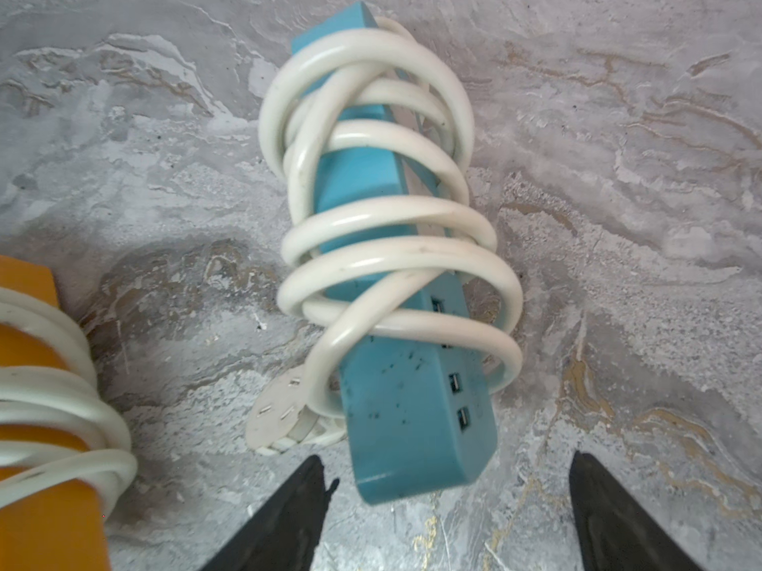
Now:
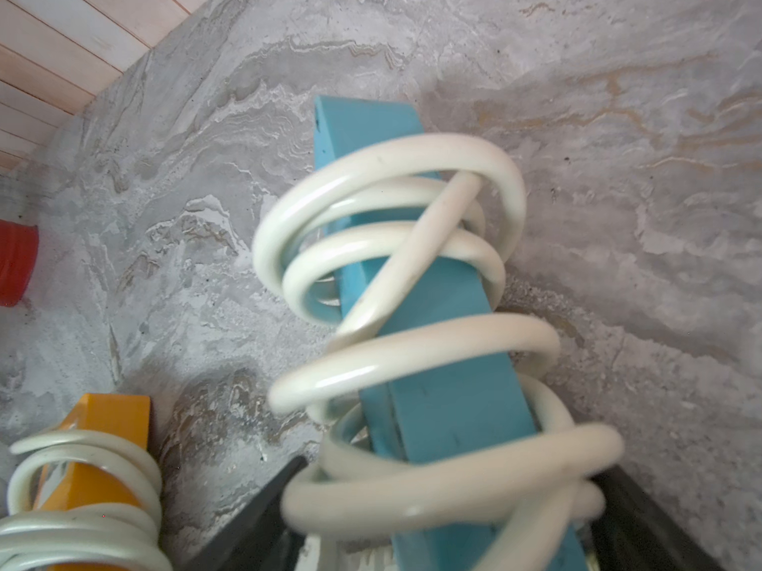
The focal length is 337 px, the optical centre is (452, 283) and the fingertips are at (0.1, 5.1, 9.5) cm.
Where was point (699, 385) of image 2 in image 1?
[640, 262]
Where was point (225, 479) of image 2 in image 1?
[202, 351]
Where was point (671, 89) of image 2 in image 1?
[642, 79]
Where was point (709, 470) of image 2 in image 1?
[641, 309]
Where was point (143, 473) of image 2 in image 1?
[78, 343]
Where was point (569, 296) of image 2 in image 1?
[569, 202]
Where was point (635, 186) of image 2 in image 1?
[616, 137]
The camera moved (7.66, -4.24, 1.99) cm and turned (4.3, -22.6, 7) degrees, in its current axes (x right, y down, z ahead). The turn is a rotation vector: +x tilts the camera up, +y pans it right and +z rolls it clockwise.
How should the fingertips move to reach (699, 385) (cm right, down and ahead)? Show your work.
In image 1: (640, 262)
Lens distortion: small
Corrected for the turn = (640, 262) rotated by (-4.3, 22.6, -7) degrees = (872, 242)
Shift in x = 872 - 699 = 173 px
Pixels from centre = 872 - 452 = 420 px
Depth = (focal length * move right - pixels from centre * move ahead) / shift = (337 * 7.66 - 420 * 1.99) / 173 = (2581.42 - 835.8) / 173 = 1745.62 / 173 = 10.1 cm
Right of the camera: about 7.4 cm
Down from the camera: about 2.9 cm
From the fingertips = (right, down, depth) - fingertips = (7.4, 2.9, 10.1) - (0.1, 5.1, 9.5) = (7.3, -2.2, 0.6) cm
Between the fingers? no
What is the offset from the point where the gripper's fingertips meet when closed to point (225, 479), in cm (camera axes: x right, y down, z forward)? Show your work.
In image 1: (202, 351)
Lens distortion: small
Corrected for the turn = (202, 351) rotated by (-4.3, 22.6, -7) degrees = (375, 382)
Shift in x = 375 - 225 = 150 px
Pixels from centre = 375 - 452 = -77 px
Depth = (focal length * move right - pixels from centre * move ahead) / shift = (337 * 7.66 - (-77) * 1.99) / 150 = (2581.42 - (-153.23)) / 150 = 2734.65 / 150 = 18.2 cm
Right of the camera: about -12.3 cm
Down from the camera: about 9.9 cm
From the fingertips = (right, down, depth) - fingertips = (-12.3, 9.9, 18.2) - (0.1, 5.1, 9.5) = (-12.4, 4.8, 8.7) cm
Between the fingers? no
